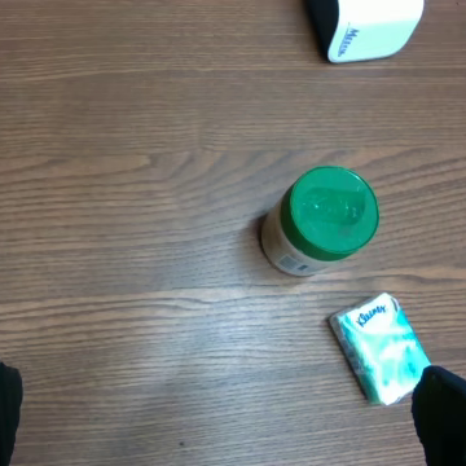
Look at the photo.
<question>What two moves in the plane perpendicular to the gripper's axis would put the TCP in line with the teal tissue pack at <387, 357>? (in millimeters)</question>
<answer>133 millimeters right, then 156 millimeters down.</answer>
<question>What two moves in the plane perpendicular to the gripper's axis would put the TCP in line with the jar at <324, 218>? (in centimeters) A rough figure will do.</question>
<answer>7 centimeters right, then 4 centimeters down.</answer>
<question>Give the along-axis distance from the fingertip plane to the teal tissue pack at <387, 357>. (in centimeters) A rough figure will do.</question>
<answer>18 centimeters.</answer>
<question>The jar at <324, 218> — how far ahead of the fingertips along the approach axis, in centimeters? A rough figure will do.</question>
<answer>19 centimeters.</answer>
